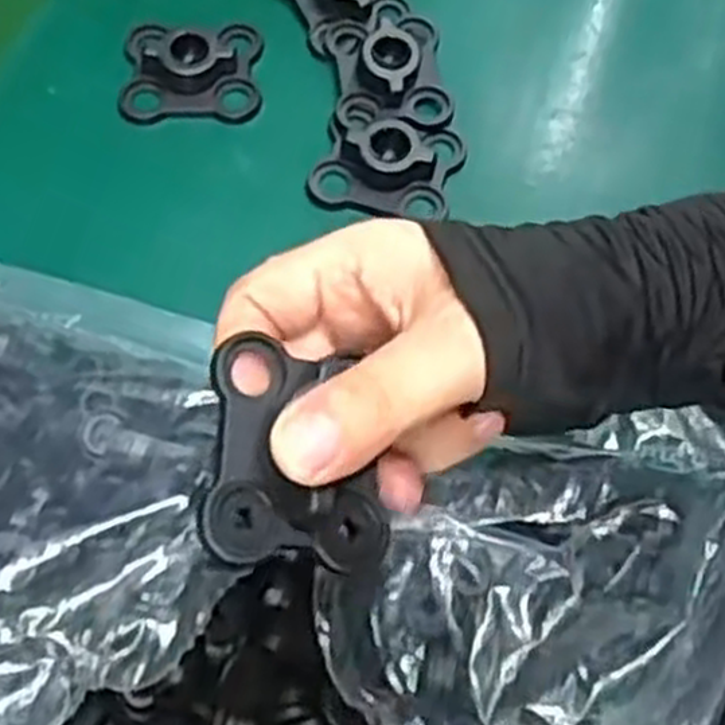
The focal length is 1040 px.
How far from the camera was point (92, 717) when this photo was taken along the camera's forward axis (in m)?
0.347

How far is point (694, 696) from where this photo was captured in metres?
0.322

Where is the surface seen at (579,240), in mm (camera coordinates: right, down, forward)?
(63, -36, 296)

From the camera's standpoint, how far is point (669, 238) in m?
0.299

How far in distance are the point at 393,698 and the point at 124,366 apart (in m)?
0.143

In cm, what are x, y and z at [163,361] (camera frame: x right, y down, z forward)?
(-7.1, -0.3, 38.6)

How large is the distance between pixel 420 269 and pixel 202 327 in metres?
0.119

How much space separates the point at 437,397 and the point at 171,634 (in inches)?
4.66

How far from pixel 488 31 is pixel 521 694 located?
276mm

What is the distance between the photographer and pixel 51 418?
1.183ft

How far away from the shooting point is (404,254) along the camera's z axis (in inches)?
11.56

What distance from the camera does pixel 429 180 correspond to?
427mm

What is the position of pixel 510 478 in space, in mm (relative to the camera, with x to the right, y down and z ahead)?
(50, 37, 358)

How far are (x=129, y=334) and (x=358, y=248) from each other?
5.01 inches

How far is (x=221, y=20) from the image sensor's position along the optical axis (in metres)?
0.459

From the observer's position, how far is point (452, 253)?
0.952 ft

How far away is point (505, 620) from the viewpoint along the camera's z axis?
333mm
